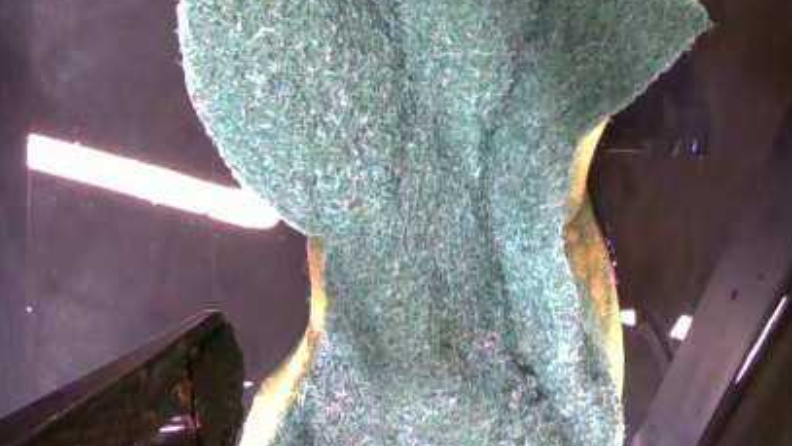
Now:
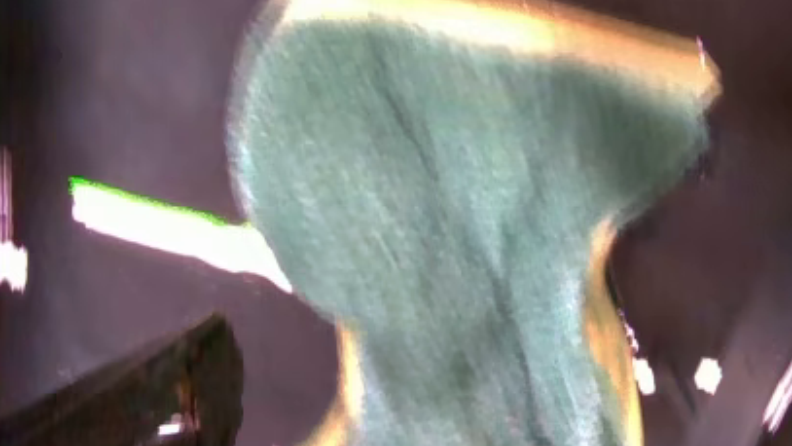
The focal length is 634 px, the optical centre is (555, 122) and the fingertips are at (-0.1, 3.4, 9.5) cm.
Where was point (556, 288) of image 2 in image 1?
[536, 185]
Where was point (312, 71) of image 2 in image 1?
out of view
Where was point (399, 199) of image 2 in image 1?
[361, 80]
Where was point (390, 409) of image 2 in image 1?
[357, 320]
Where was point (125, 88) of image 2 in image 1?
out of view
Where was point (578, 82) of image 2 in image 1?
out of view
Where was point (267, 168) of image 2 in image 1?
[208, 38]
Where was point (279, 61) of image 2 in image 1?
out of view
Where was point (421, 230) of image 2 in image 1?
[386, 117]
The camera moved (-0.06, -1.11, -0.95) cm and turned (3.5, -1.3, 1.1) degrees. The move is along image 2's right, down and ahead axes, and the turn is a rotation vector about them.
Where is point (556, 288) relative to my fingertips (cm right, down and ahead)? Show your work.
Same point in image 1: (536, 185)
Lens distortion: small
Without the rotation = (536, 185) rotated by (-3.5, 1.3, -1.1) degrees = (552, 225)
Shift in y = 225 − 288 = -63 px
Pixels from centre = 225 − 122 = 103 px
Depth = (focal length × move down − pixels from centre × move ahead) / shift = (634 × (-1.11) − 103 × (-0.95)) / (-63) = (-703.74 − (-97.85)) / (-63) = -605.89 / (-63) = 9.6 cm
Right of the camera = (x − centre x) × depth / focal length = (556 − 555) × 9.6 / 634 = 0.0 cm
Down from the camera = (y − centre y) × depth / focal length = (288 − 122) × 9.6 / 634 = 2.5 cm
From the fingertips = (right, down, depth) − fingertips = (0.0, 2.5, 9.6) − (-0.1, 3.4, 9.5) = (0.1, -0.9, 0.1) cm
Is that point where the fingertips would close? yes
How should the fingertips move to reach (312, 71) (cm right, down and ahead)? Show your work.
Same point in image 1: out of view, so can't triangulate
Estimated depth ≈ 8.5 cm
Right of the camera = (x − centre x) × depth / focal length = (312 − 555) × 8.5 / 634 = -3.3 cm
Down from the camera = (y − centre y) × depth / focal length = (71 − 122) × 8.5 / 634 = -0.7 cm
From the fingertips = (right, down, depth) − fingertips = (-3.3, -0.7, 8.5) − (-0.1, 3.4, 9.5) = (-3.2, -4.1, -1.0) cm
Is that point where the fingertips would close? no
